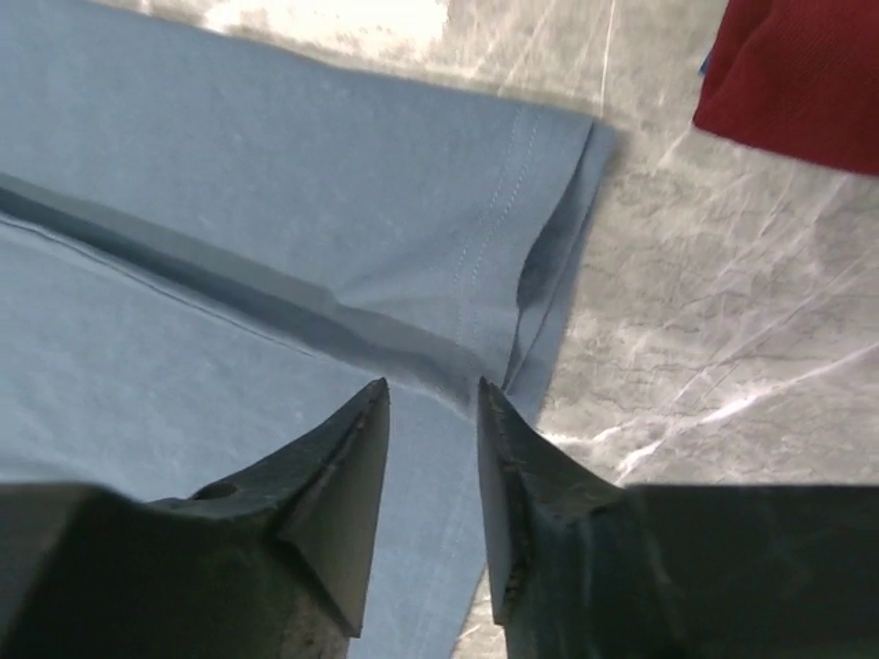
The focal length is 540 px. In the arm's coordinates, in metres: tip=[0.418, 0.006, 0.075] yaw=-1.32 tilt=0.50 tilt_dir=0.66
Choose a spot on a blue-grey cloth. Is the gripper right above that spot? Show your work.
Blue-grey cloth: at (249, 229)
Spot straight below the gripper: (472, 312)
Gap right in the picture: about -0.088 m
Gap up in the picture: about 0.027 m
Picture right, in the arm's axes = (cos(yaw), sin(yaw)) = (cos(-1.32), sin(-1.32)) = (0.248, -0.969)
Picture up, in the arm's axes = (-sin(yaw), cos(yaw)) = (0.969, 0.248)
Move = gap right * picture right + gap up * picture up = -0.088 * (0.248, -0.969) + 0.027 * (0.969, 0.248) = (0.004, 0.092) m
New position = tip + move = (0.418, 0.006) + (0.004, 0.092) = (0.422, 0.098) m
Length of the move = sqrt(0.004^2 + 0.092^2) = 0.092 m
Lined up (within 0.02 m)? 0.092 >= 0.02, so no
